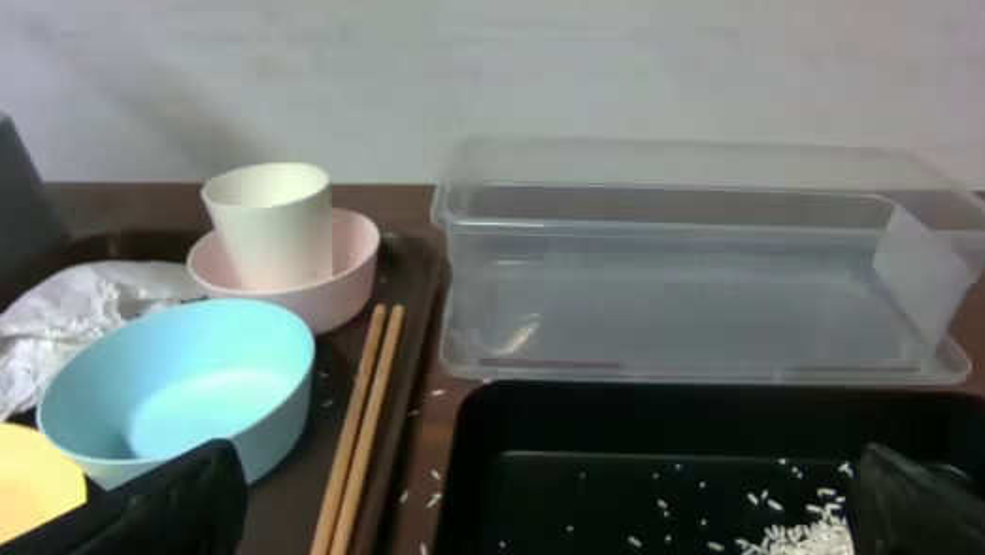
- required lateral move for the pink bowl at (327, 302): left
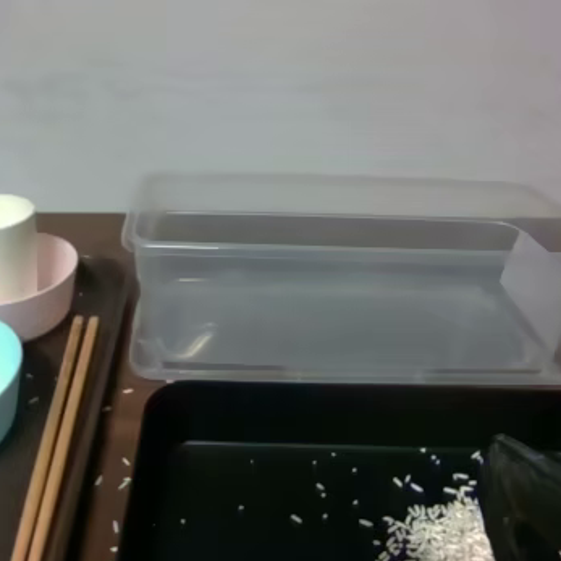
- required lateral move for the pink bowl at (33, 314): left
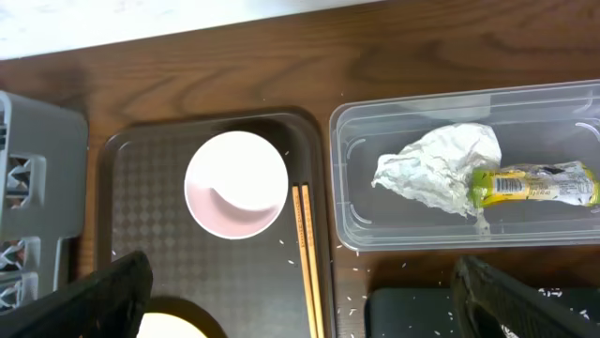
- required lateral move for the black tray at (234, 276): left
